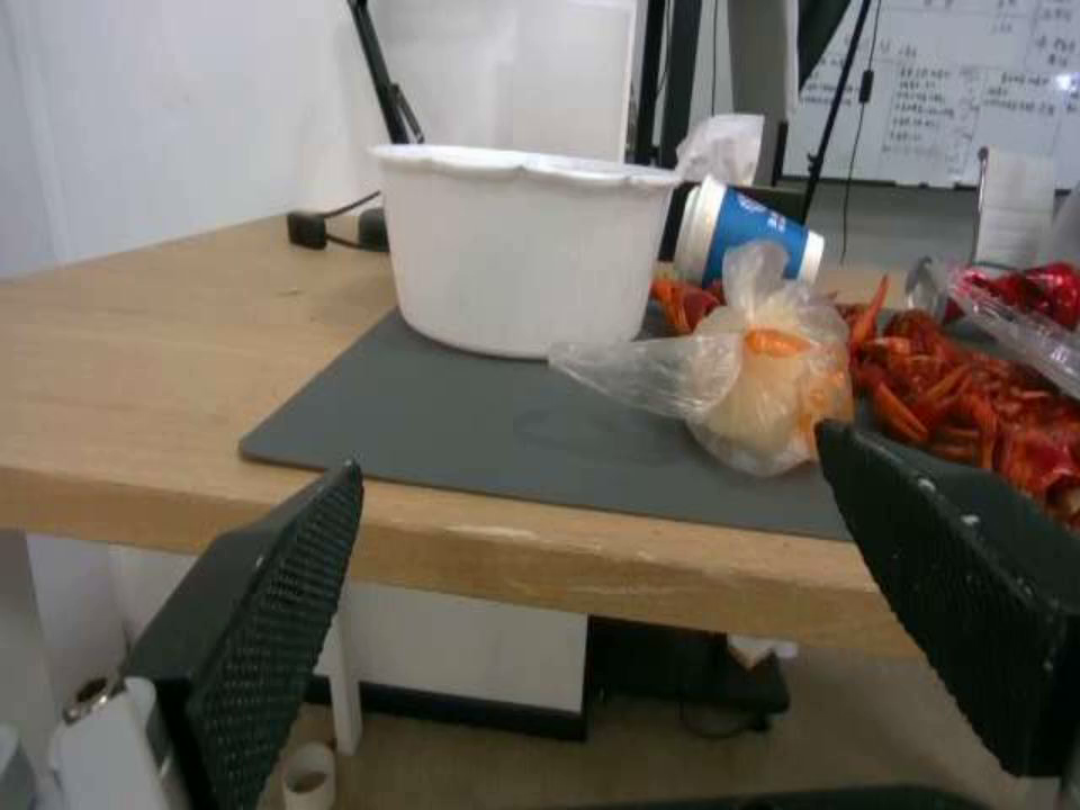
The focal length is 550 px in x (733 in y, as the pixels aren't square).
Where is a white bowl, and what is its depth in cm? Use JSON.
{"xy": [523, 251], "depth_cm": 32.8}
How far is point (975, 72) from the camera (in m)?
2.210
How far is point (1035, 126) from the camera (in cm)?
225.8
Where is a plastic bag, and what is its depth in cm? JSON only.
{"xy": [759, 372], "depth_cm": 24.4}
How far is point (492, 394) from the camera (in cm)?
31.8
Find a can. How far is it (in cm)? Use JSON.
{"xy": [721, 217], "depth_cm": 50.2}
